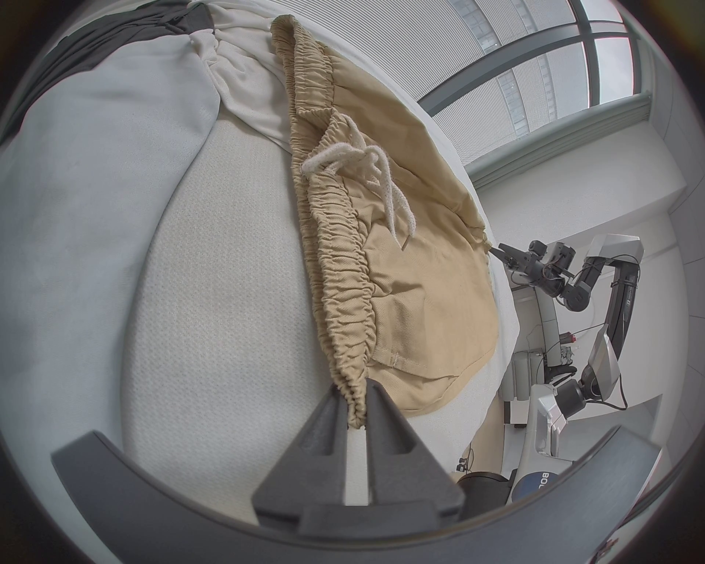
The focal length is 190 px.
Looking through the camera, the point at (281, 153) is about 4in away.
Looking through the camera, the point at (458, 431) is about 7in away.
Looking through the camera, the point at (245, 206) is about 3in away.
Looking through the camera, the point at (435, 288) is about 8in away.
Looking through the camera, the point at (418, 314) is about 4in away.
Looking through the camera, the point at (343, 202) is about 4in away.
